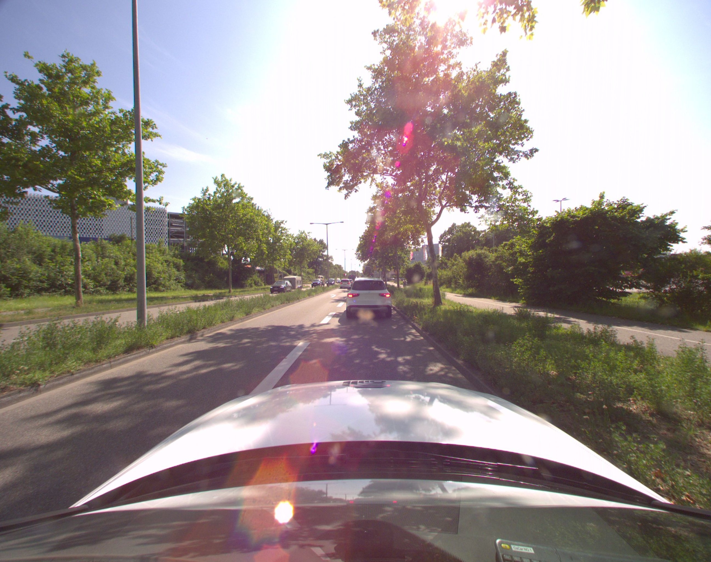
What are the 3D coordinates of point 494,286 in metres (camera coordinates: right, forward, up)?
(11.65, 23.11, -0.60)

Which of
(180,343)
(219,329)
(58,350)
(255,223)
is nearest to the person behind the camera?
(58,350)

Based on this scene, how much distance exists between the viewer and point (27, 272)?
65.8ft

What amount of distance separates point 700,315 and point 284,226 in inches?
1689

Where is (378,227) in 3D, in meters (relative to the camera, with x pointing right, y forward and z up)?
(1.79, 27.23, 5.21)

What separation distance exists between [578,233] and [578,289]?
263 cm

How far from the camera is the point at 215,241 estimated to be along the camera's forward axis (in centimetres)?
2380

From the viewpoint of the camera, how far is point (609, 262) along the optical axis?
11869 mm

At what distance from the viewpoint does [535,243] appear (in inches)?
567

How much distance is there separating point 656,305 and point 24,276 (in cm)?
3734

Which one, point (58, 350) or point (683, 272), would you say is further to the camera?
point (683, 272)

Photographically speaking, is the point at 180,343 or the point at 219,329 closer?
the point at 180,343

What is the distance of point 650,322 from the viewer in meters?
8.81

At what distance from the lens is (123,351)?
5066 mm

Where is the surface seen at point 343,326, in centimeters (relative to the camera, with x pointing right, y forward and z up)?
(-57, 878, -154)

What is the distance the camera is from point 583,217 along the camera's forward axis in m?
11.7

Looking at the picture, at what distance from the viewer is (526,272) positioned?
15.1 metres

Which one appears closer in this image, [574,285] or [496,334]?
[496,334]

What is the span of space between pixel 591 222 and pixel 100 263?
3799 centimetres

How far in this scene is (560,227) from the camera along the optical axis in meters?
12.6

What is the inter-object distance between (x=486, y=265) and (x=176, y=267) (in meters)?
41.1

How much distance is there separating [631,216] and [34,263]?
135ft

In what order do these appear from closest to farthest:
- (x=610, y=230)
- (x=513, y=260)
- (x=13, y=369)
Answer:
(x=13, y=369) < (x=610, y=230) < (x=513, y=260)
